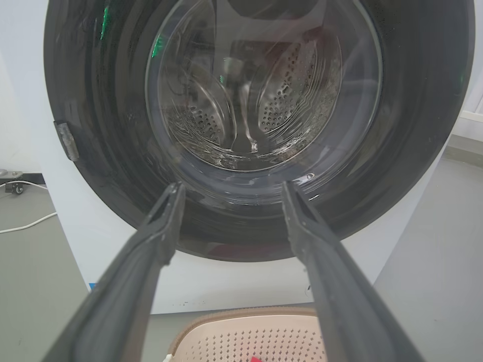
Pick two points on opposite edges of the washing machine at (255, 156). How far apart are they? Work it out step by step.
Real size: about 54.5 cm
Endpoints: (39, 156), (438, 156)
Apparent size = 438 - 39 = 399 px
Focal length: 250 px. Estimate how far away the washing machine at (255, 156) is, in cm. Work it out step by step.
Depth = focal length * real size / apparent size = 250 * 54.5 / 399 = 34.1 cm
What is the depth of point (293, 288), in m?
0.529
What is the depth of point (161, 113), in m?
0.335
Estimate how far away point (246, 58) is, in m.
0.336
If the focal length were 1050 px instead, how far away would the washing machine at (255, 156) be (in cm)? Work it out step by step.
Depth = focal length * real size / apparent size = 1050 * 54.5 / 399 = 143.4 cm
